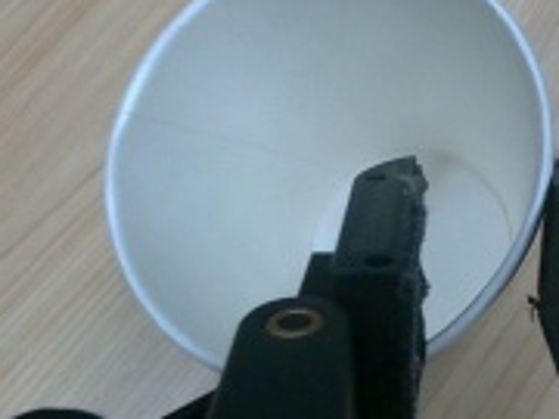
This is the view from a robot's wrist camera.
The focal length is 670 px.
Query: Report the depth value at the spot at pixel (309,100). Round it.
Result: 5 inches
Query: What's the depth to the spot at pixel (218,190)? Round it.
Result: 5 inches
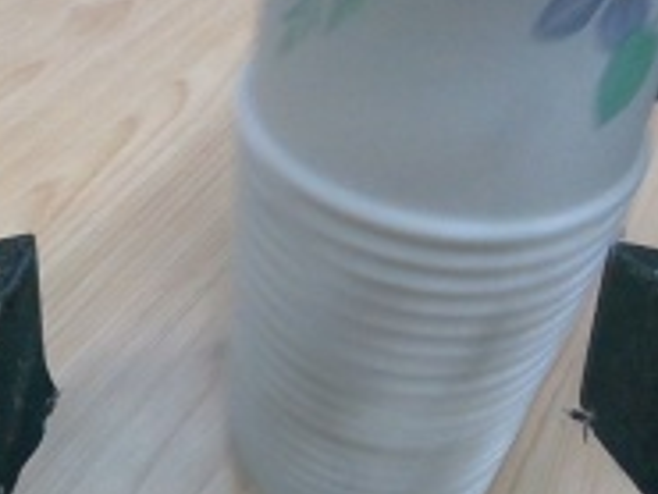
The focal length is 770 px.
Query: Report the depth value at the spot at pixel (300,389). Round it.
Result: 6 inches
Query: What's the depth to the spot at pixel (243,115)? Round it.
Result: 5 inches
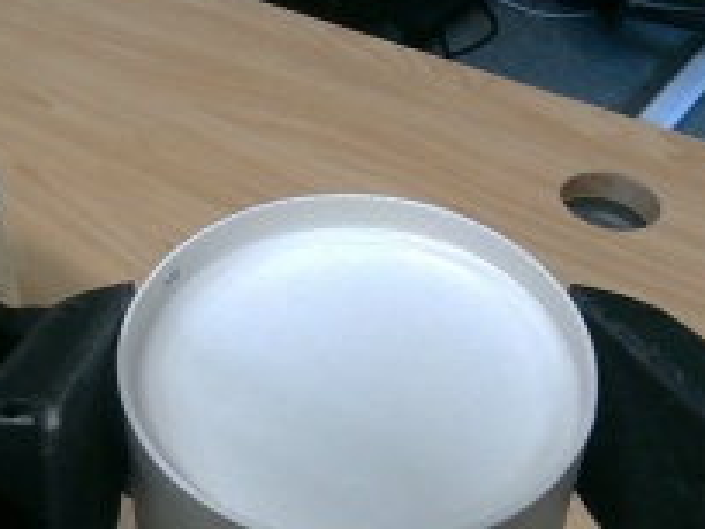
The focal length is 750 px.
Query: Report the depth value at the spot at pixel (260,430). Round it.
Result: 3 inches
Query: What's the depth to the spot at pixel (354,347)? Round it.
Result: 3 inches
